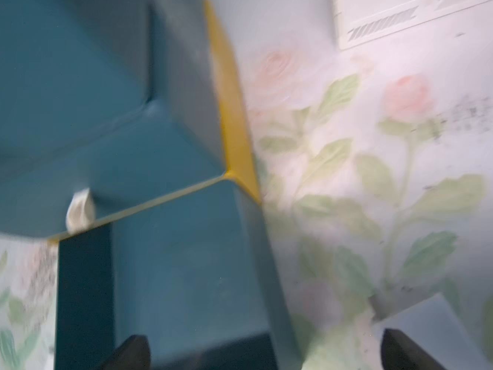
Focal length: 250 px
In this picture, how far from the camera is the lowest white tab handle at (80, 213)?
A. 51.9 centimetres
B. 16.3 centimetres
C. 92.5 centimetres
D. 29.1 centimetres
B
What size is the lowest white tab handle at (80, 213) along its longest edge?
2.6 centimetres
